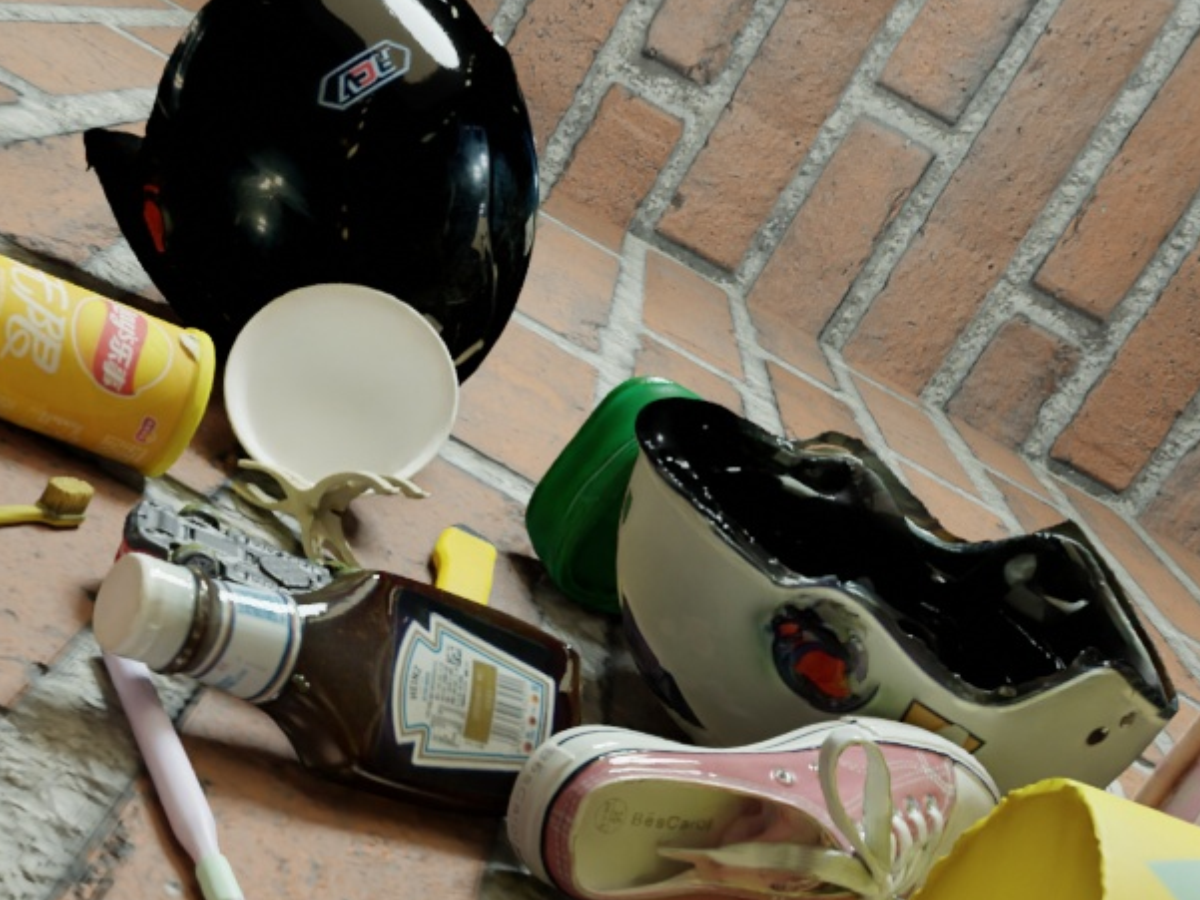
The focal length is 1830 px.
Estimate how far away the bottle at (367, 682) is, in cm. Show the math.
Endpoints: (94, 602), (574, 722)
True size ≈ 17.9 cm
Size in pixels = √((574 − 94)² + (722 − 602)²) = 495 px
Distance from the camera = focal length × true size ÷ size in pixels = 1830 × 17.9 ÷ 495 = 66.2 cm
